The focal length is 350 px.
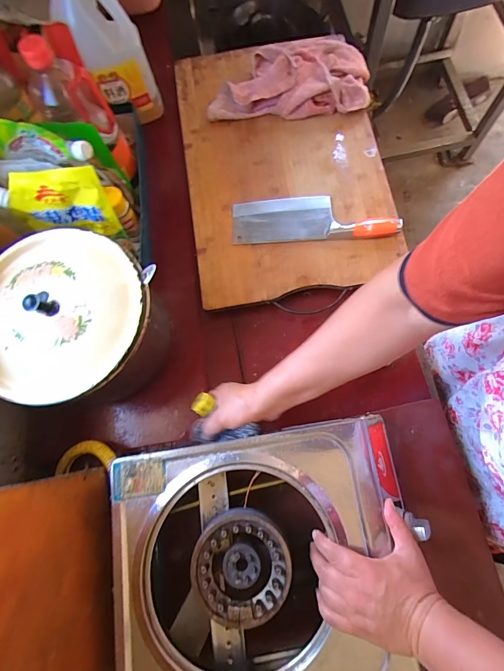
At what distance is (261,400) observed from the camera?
0.449 metres

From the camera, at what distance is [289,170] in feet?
2.110

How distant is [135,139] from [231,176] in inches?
8.26

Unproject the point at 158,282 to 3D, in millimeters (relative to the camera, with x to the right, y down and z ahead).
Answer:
(-168, -98, 642)

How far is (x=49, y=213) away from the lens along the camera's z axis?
19.07 inches

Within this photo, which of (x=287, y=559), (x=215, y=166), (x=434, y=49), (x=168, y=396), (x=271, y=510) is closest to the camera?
(x=287, y=559)

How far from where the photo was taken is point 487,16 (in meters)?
1.159

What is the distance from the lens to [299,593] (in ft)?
1.617

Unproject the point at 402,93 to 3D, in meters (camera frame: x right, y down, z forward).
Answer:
(0.573, -0.918, 1.269)

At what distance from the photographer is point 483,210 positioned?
8.98 inches

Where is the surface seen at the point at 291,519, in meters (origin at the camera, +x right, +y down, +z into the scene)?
(0.058, 0.262, 0.499)

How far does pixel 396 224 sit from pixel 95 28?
0.567 m

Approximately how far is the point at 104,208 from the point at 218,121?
0.334 m

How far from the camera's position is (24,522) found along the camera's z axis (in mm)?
372

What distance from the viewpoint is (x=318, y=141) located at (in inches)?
25.55

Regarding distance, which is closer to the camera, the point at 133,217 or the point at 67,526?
the point at 67,526

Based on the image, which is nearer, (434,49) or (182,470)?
(182,470)

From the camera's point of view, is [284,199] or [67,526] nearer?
[67,526]

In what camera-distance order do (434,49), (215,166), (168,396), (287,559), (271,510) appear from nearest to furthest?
(287,559)
(271,510)
(168,396)
(215,166)
(434,49)

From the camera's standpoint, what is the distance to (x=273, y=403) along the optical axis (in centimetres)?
44.8

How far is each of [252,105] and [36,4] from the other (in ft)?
1.392

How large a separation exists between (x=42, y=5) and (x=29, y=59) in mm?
312

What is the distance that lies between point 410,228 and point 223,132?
908 mm
